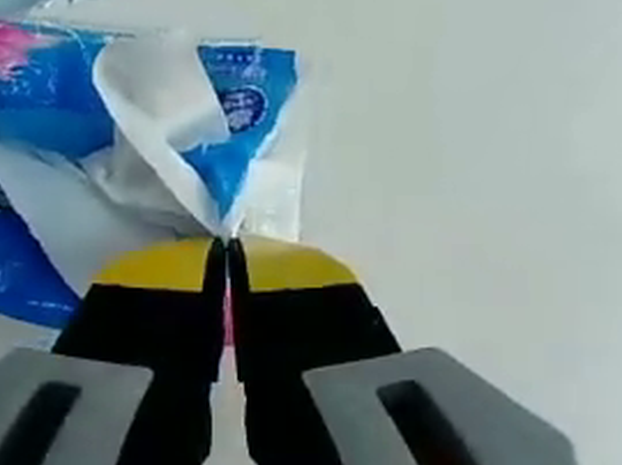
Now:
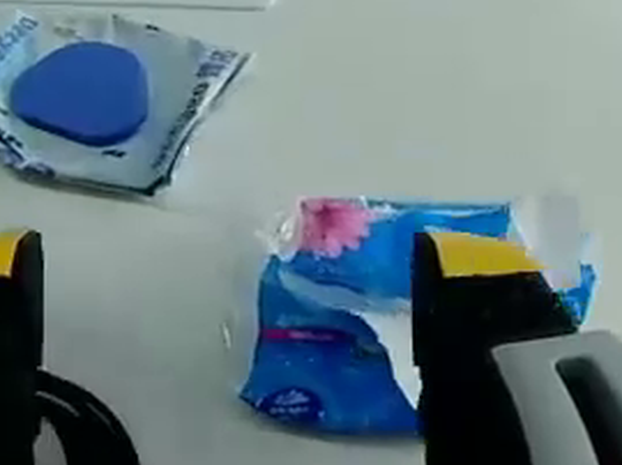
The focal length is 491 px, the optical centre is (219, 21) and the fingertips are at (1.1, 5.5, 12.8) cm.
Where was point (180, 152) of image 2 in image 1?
[42, 5]
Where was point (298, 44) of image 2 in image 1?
out of view
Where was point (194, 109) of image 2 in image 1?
out of view
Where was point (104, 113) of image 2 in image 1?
out of view
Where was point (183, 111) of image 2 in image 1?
out of view
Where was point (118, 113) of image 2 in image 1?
out of view
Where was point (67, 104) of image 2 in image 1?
out of view
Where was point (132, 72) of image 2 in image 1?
out of view
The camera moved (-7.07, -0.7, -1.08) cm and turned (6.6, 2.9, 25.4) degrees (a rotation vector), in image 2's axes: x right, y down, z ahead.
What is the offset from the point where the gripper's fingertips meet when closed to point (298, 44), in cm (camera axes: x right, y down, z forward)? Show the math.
In image 1: out of view, so can't triangulate
Estimated depth ≈ 31.9 cm
Right of the camera = (x - centre x) × depth / focal length = (298 - 219) × 31.9 / 491 = 5.1 cm
Down from the camera = (y - centre y) × depth / focal length = (44 - 21) × 31.9 / 491 = 1.5 cm
Offset = (right, down, depth) - fingertips = (5.1, 1.5, 31.9) - (1.1, 5.5, 12.8) = (4.0, -4.0, 19.1) cm
Would the fingertips close on that exact spot? no
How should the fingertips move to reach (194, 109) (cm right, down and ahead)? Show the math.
In image 1: out of view, so can't triangulate
Estimated depth ≈ 26.9 cm
Right of the camera = (x - centre x) × depth / focal length = (194 - 219) × 26.9 / 491 = -1.4 cm
Down from the camera = (y - centre y) × depth / focal length = (109 - 21) × 26.9 / 491 = 4.8 cm
Offset = (right, down, depth) - fingertips = (-1.4, 4.8, 26.9) - (1.1, 5.5, 12.8) = (-2.5, -0.7, 14.1) cm
Would the fingertips close on that exact spot? no
